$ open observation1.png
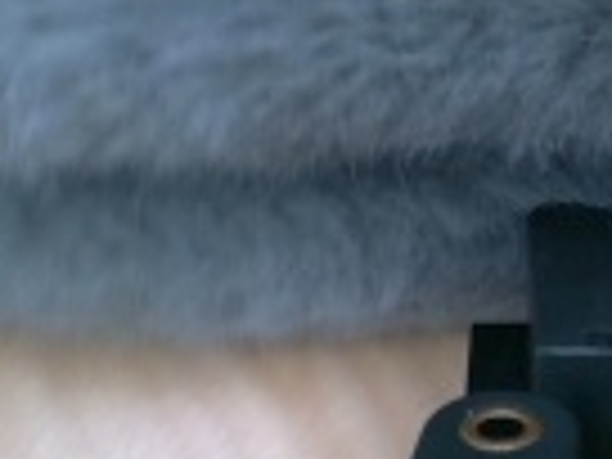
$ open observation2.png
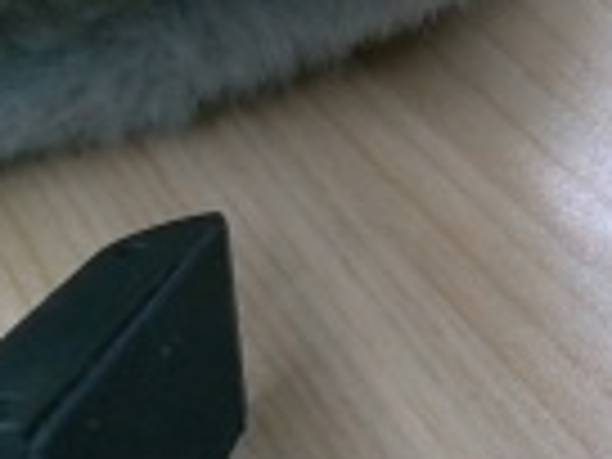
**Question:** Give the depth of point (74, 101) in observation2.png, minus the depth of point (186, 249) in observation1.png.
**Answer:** 24 mm

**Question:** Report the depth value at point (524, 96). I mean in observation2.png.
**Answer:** 118 mm

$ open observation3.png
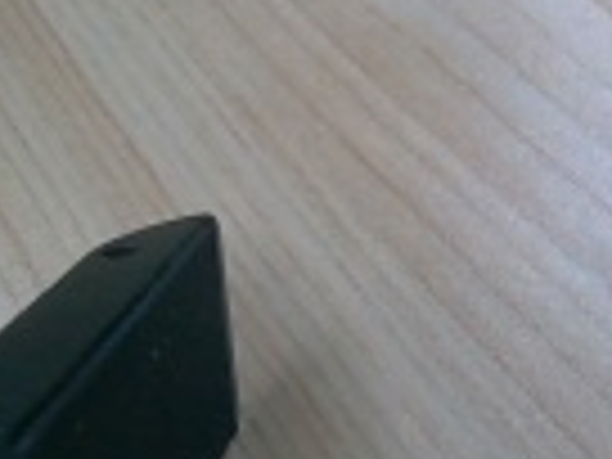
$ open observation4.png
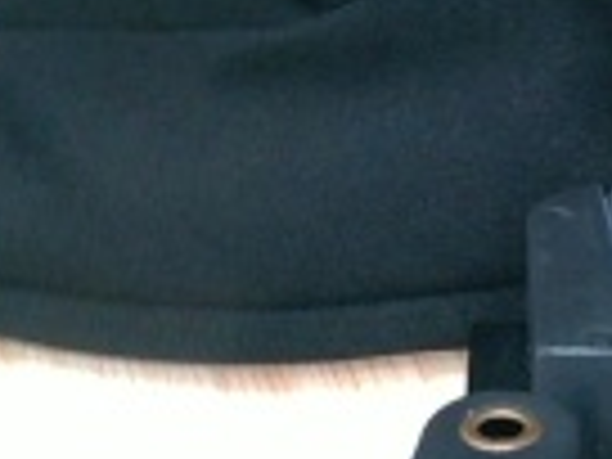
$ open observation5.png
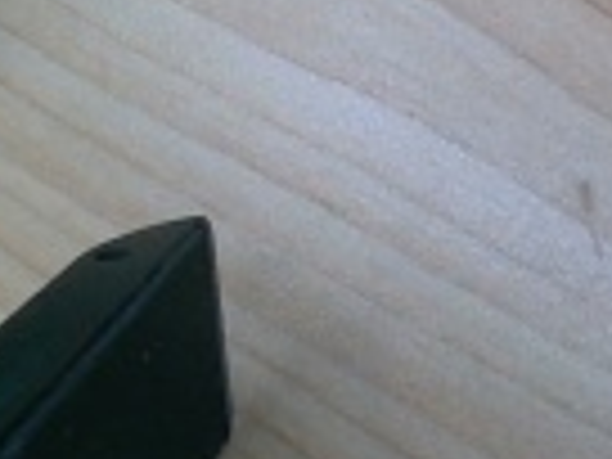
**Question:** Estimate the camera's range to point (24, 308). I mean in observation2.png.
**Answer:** 117 mm

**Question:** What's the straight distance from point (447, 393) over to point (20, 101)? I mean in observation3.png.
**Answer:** 66 mm

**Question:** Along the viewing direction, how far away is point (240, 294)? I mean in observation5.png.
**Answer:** 112 mm

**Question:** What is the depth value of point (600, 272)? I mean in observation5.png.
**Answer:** 105 mm

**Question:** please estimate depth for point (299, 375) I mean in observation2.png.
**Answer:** 107 mm

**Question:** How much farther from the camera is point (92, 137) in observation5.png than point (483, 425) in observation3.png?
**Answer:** 26 mm

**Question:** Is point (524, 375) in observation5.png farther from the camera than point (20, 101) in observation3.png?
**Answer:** no

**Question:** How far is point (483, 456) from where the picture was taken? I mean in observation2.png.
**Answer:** 99 mm

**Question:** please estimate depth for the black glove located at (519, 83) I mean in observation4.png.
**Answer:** 119 mm

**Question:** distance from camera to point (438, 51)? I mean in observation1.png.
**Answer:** 76 mm

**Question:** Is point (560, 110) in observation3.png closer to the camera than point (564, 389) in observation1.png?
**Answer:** no

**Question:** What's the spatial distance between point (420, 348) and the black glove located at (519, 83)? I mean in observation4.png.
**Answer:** 37 mm

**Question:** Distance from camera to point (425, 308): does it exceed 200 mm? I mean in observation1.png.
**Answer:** no

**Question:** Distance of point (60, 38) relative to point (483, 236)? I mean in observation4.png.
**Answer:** 75 mm

